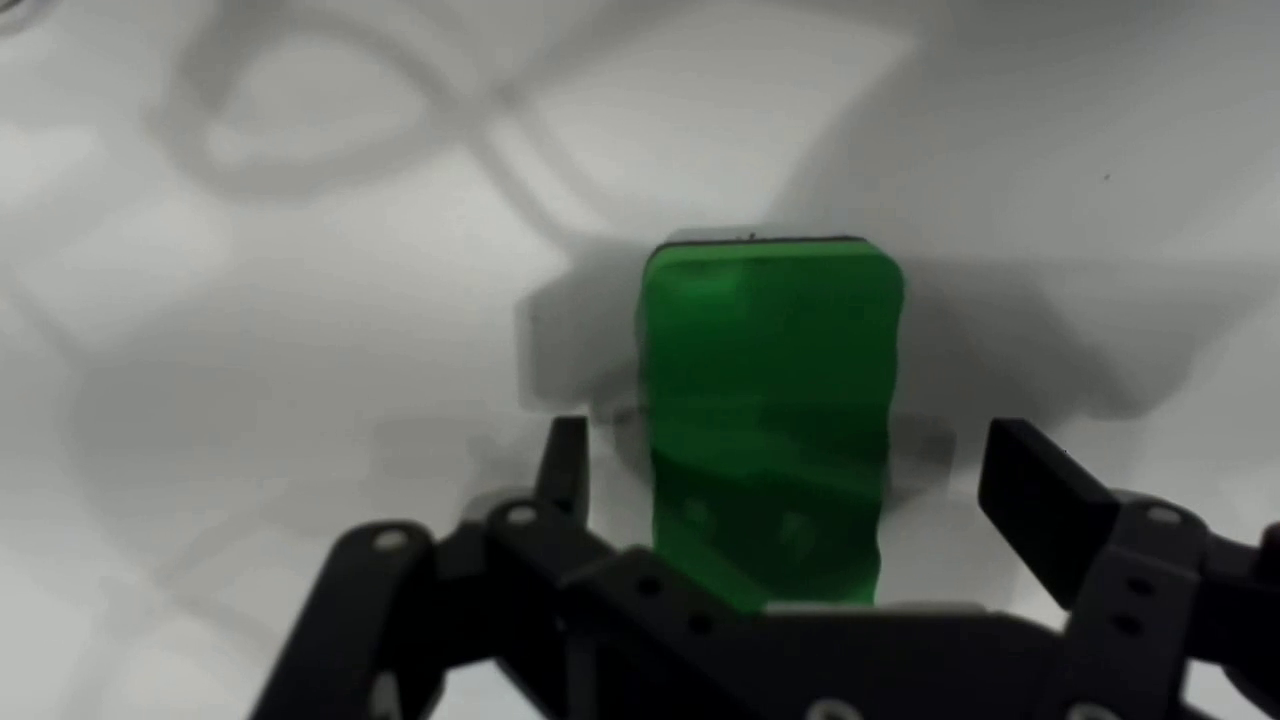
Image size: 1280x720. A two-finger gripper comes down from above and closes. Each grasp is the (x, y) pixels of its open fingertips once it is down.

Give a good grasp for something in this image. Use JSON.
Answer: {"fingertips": [[605, 417], [918, 407]]}

